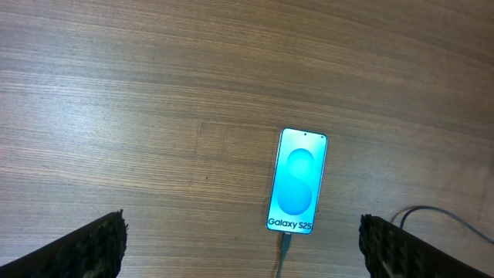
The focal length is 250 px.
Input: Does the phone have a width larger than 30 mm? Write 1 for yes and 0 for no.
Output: 1
